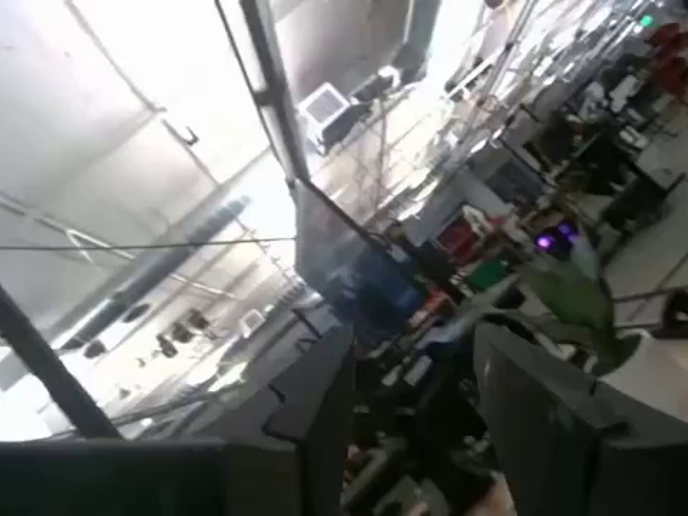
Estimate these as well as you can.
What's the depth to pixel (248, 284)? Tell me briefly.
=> Depth: 473 centimeters.
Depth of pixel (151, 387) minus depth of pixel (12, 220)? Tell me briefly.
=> 177 centimeters more distance.
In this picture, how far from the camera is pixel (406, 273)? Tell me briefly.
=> Maybe 106 centimeters.
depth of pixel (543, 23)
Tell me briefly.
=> Somewhere near 460 centimeters.
